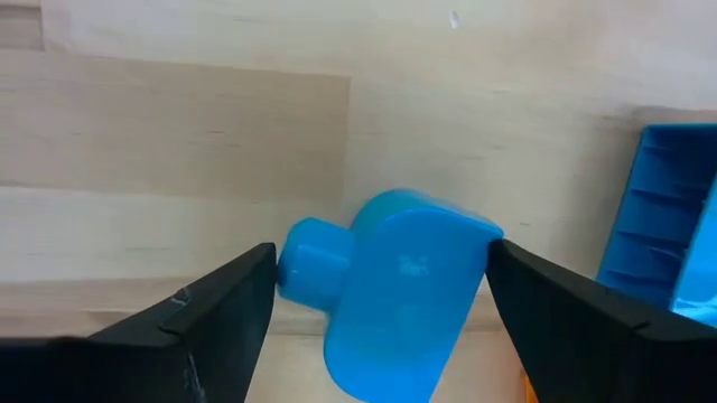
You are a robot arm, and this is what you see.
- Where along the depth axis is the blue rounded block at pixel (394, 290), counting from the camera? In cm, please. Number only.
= 10.7
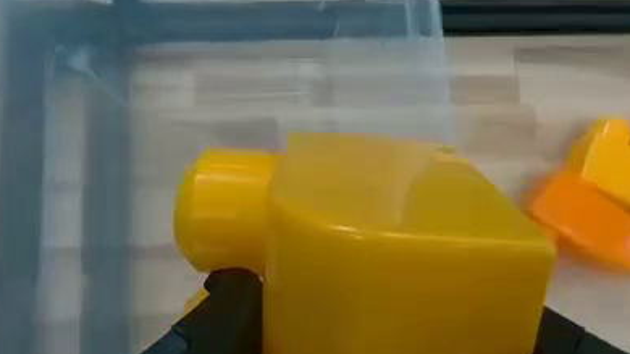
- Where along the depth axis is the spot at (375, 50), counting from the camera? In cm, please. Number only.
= 37.9
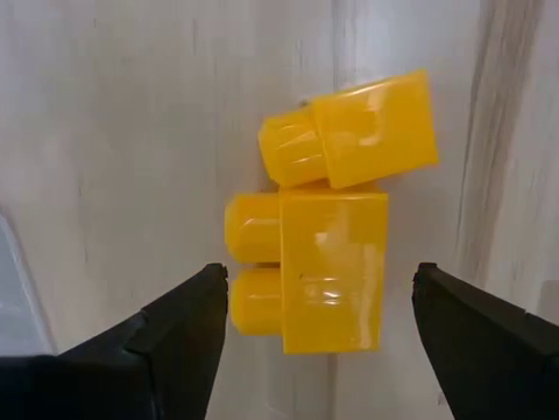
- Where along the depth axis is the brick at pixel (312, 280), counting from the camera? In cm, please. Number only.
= 13.8
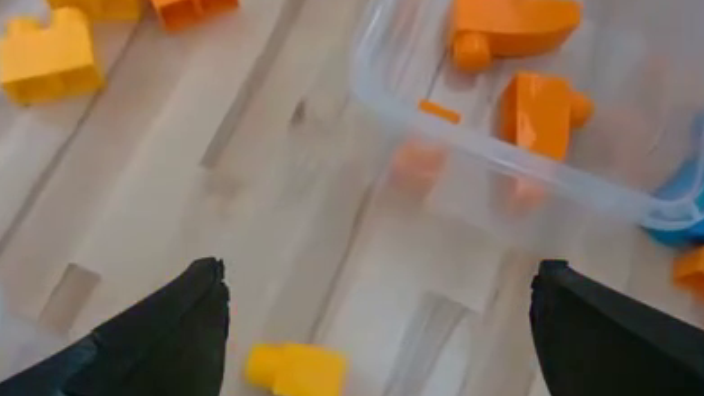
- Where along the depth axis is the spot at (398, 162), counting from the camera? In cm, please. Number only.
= 42.2
